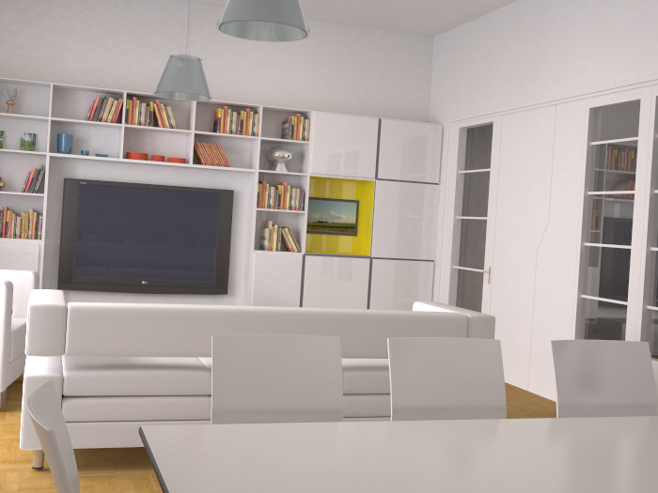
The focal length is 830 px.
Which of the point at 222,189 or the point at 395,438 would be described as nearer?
the point at 395,438

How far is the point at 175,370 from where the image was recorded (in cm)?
438

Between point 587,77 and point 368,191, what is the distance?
292 centimetres

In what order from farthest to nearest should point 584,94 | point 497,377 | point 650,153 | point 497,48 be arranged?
1. point 497,48
2. point 584,94
3. point 650,153
4. point 497,377

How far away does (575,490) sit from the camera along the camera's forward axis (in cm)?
206

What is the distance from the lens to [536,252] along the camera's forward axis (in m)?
7.18

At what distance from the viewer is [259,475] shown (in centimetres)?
202

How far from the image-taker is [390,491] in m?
1.96

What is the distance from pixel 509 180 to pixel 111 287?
395 cm

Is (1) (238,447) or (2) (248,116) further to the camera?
(2) (248,116)

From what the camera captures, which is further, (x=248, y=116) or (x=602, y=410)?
(x=248, y=116)

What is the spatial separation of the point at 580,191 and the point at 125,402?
4.04 metres

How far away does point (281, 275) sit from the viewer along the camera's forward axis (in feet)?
27.8

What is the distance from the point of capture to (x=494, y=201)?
7.87 metres

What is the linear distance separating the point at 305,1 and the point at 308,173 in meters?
1.71

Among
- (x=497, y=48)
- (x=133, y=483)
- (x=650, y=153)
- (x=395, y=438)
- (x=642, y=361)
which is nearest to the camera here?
(x=395, y=438)

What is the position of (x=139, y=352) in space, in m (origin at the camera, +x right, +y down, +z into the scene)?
(-0.97, 0.54, 4.29)

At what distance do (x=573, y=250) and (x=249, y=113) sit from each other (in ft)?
11.6

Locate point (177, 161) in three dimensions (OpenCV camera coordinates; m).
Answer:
(-1.49, -0.84, 8.14)

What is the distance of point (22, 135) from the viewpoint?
7881 mm

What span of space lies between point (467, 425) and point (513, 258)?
16.5ft

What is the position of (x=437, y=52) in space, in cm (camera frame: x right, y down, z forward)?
(121, -216, 921)

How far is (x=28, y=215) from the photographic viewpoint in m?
7.74
